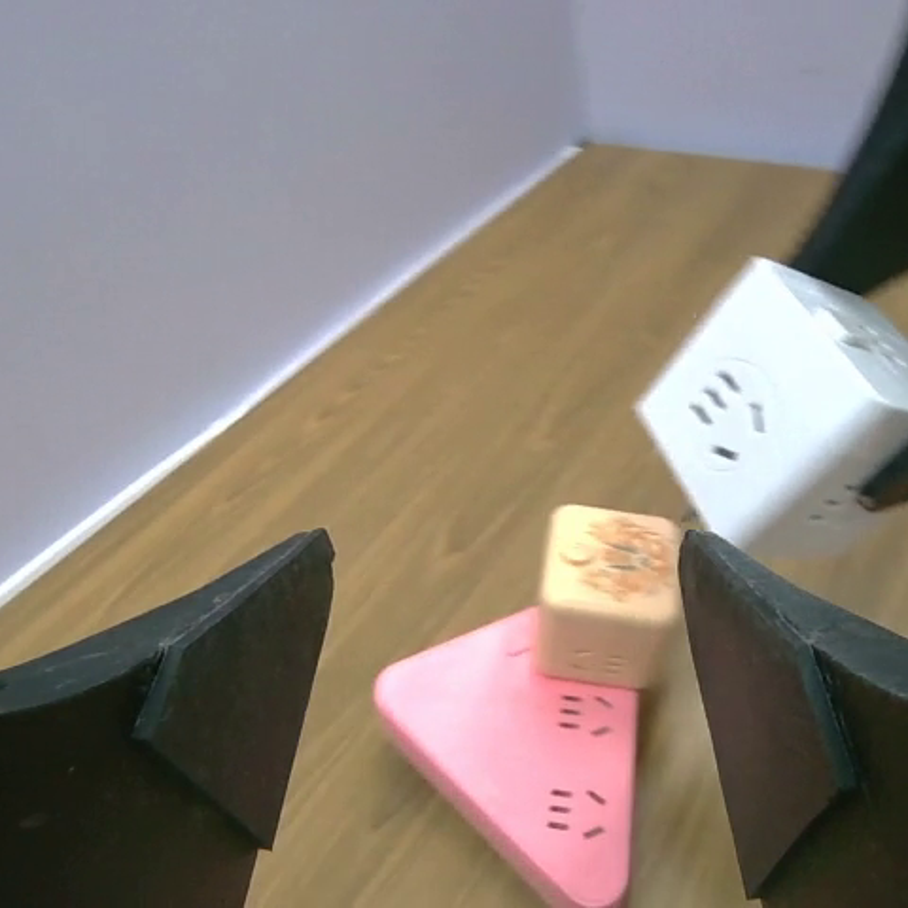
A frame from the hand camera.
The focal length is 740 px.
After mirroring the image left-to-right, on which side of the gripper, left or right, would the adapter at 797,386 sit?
left
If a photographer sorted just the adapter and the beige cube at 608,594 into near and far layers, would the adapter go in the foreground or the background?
the foreground
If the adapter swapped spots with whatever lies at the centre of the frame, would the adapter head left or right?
left
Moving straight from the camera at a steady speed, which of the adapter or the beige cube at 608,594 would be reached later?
the beige cube
